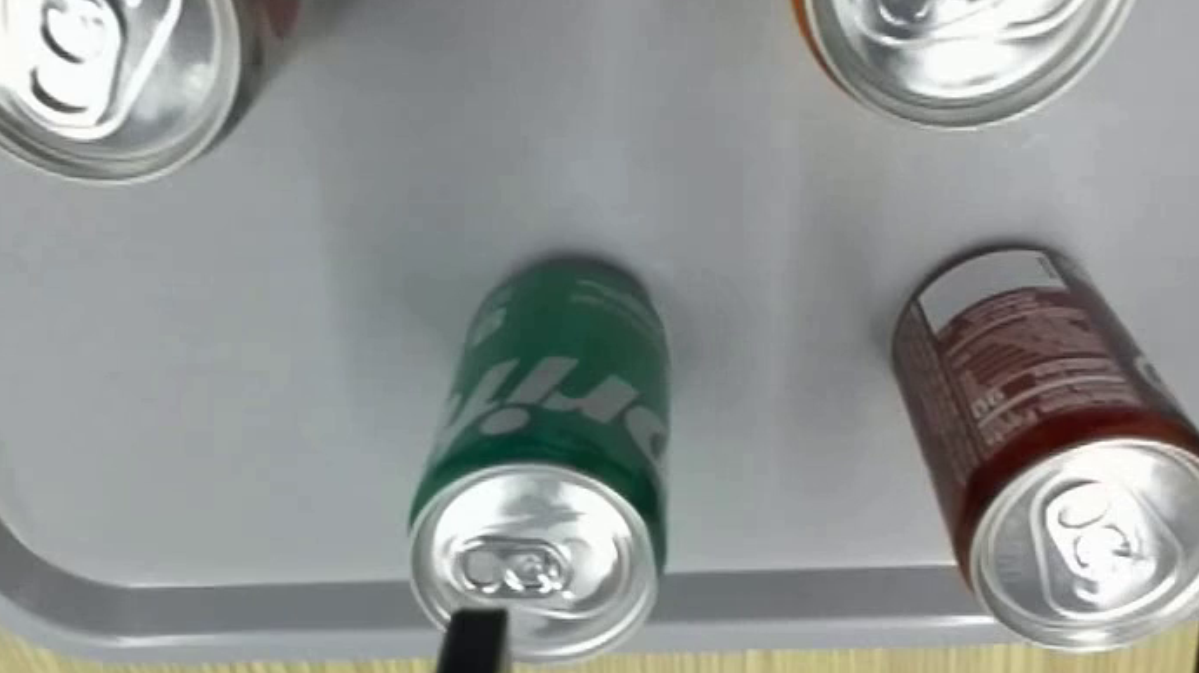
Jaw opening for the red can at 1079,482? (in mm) 52 mm.
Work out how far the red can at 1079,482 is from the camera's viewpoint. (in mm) 257 mm.
